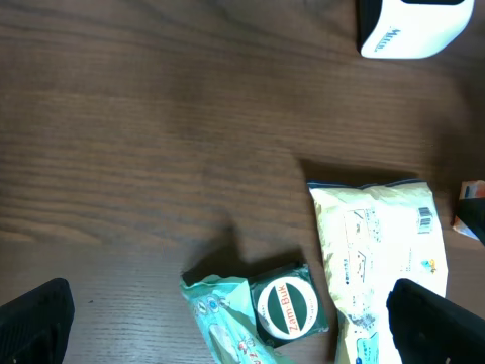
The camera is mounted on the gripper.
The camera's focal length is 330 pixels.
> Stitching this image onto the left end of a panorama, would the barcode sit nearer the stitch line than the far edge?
yes
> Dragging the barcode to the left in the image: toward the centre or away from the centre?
toward the centre
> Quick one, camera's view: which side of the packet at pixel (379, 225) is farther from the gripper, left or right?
right
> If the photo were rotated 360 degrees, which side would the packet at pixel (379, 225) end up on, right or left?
right
